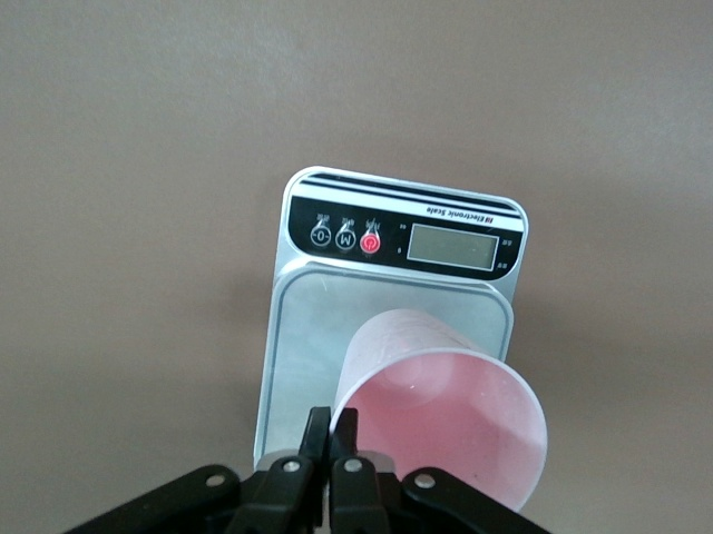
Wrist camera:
Query: The round light-pink plastic cup at (446,417) and the steel scale at (334,333): which of them is farther from the lens? Answer in JSON.
Result: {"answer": "steel scale"}
Query: Pixel (459,423) and pixel (486,125): which of them is farther from the lens? Answer in JSON.
Result: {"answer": "pixel (486,125)"}
Query: Pixel (432,150) and pixel (347,458): which of them is farther from the lens? Answer in JSON.
Result: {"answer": "pixel (432,150)"}
Query: How far does the camera sit from pixel (181,261)? Use centimetres. Answer in JSON.
Result: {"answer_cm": 26.6}
Query: What's the camera's distance to pixel (342,85)? Use centimetres. Answer in JSON.
Result: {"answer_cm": 25.2}
Query: Distance of pixel (68,246) from the lens? Use centimetres. Answer in JSON.
Result: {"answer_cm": 25.8}
Query: How much is the distance from pixel (68,246) to the round light-pink plastic cup at (446,417)? Use centimetres. Answer in JSON.
Result: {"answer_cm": 23.9}
